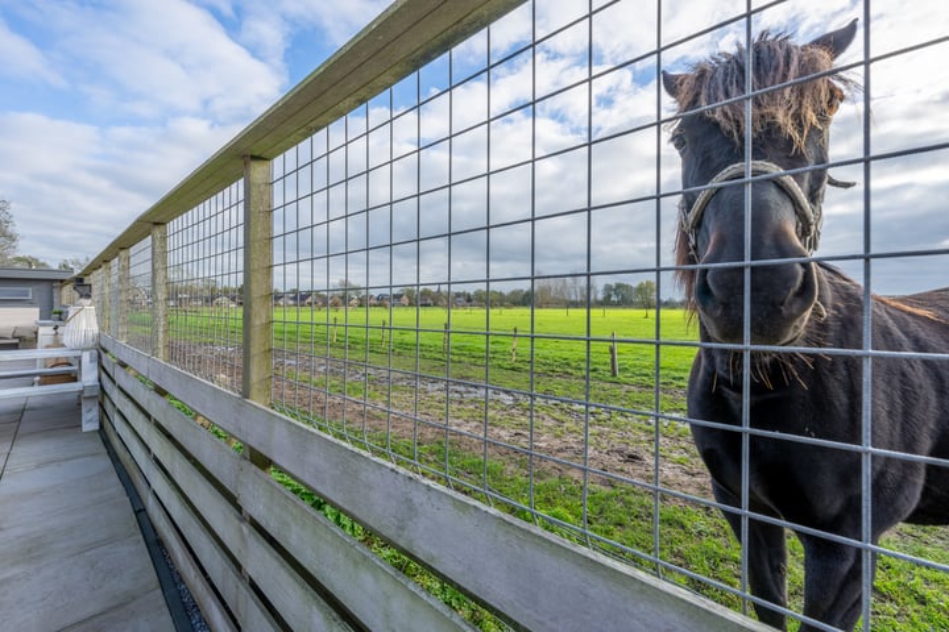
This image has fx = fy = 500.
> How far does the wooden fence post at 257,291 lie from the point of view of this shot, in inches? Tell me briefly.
In camera coordinates, the wooden fence post at 257,291 has a depth of 73.6in.
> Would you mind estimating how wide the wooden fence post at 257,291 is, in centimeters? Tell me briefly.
The wooden fence post at 257,291 is roughly 9.9cm across.
